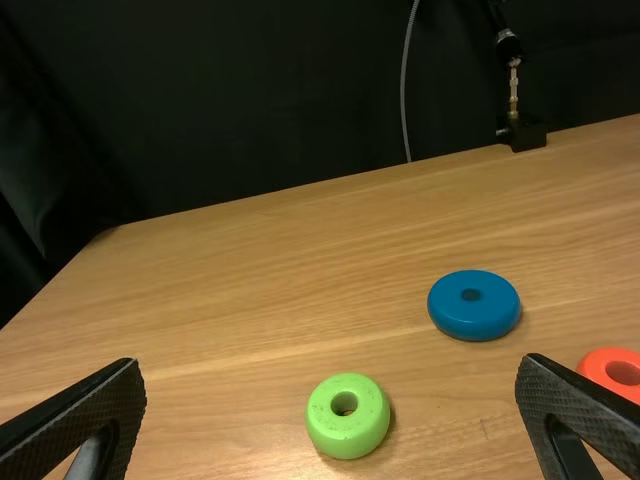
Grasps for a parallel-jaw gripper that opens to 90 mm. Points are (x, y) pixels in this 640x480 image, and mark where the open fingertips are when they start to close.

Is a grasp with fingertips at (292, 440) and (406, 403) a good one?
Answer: Yes

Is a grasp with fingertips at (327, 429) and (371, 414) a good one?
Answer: No

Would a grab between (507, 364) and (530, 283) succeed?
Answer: No

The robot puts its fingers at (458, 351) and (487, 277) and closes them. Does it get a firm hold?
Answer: Yes

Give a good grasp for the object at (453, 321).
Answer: [[414, 309], [535, 312]]

